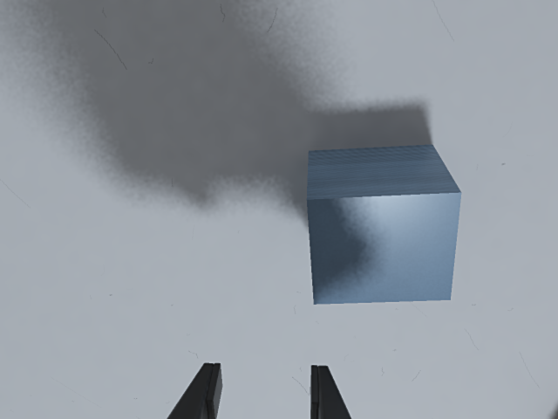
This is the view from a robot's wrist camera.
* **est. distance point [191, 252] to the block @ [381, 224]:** 9.6 centimeters
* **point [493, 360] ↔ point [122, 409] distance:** 19.9 centimeters
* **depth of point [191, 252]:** 21.7 centimeters
